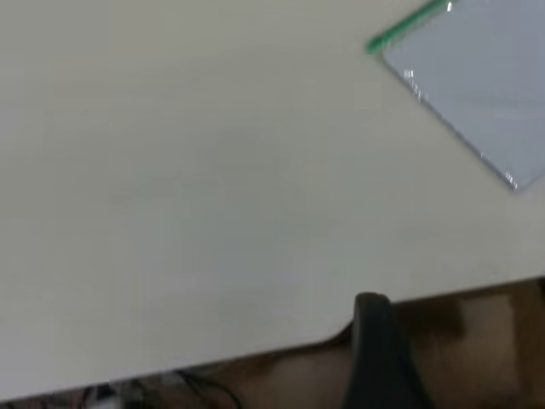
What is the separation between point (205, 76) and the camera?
59.7cm

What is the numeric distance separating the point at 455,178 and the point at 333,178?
13.1 centimetres

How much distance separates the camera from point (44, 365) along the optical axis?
495 millimetres

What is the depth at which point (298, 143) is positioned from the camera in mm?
573

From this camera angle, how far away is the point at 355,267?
1.738 feet

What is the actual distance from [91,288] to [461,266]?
37.1cm

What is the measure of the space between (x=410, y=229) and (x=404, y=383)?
471 millimetres

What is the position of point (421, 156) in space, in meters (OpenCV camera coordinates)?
(0.156, -0.059, 0.570)

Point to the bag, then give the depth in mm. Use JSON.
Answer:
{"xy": [485, 95], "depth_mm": 594}

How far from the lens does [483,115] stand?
1.923 feet

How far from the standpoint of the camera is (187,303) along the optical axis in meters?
0.516

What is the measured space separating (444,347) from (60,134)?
111.0 centimetres

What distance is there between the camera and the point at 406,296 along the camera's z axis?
0.522 meters

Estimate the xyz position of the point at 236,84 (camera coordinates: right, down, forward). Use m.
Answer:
(-0.048, -0.144, 0.595)

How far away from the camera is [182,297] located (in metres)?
0.518
